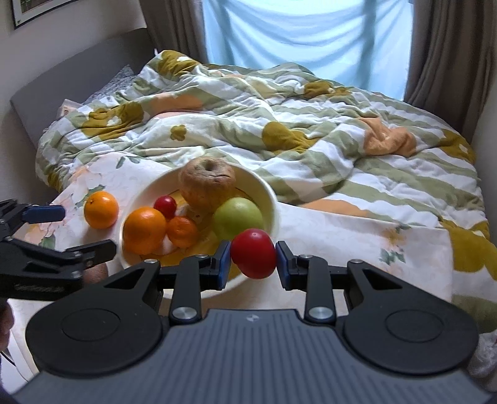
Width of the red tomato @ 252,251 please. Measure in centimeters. 2.4 cm
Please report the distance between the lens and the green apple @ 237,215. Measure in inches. 9.2 in
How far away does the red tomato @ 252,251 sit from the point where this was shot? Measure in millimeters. 127 mm
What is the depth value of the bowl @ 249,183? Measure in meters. 0.303 m
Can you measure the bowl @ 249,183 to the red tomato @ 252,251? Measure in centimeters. 18.2 cm
